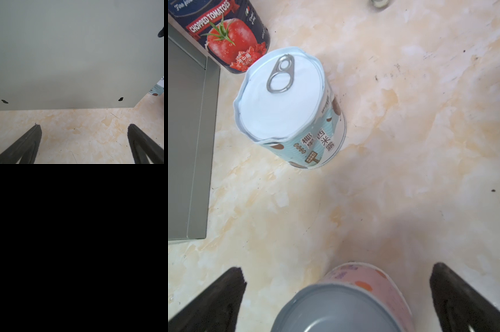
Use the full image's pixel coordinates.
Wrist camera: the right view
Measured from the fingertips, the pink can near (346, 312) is 0.6 inches away.
